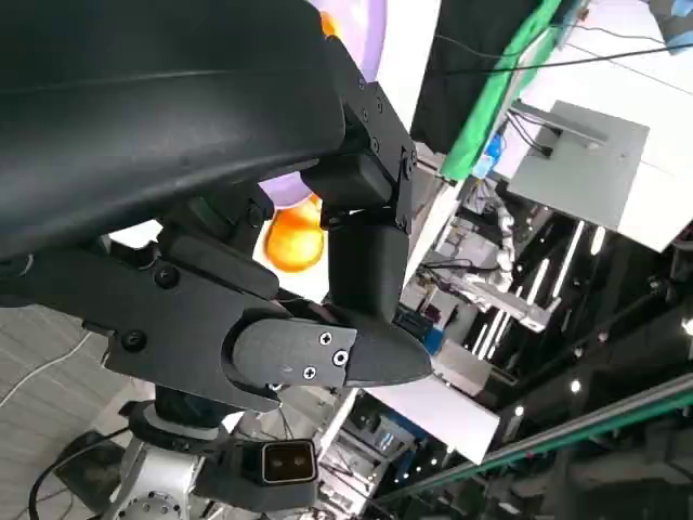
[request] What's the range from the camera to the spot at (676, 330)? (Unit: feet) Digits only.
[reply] 8.6
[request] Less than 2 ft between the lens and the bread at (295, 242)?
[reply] yes
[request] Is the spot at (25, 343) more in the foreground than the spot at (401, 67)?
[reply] no
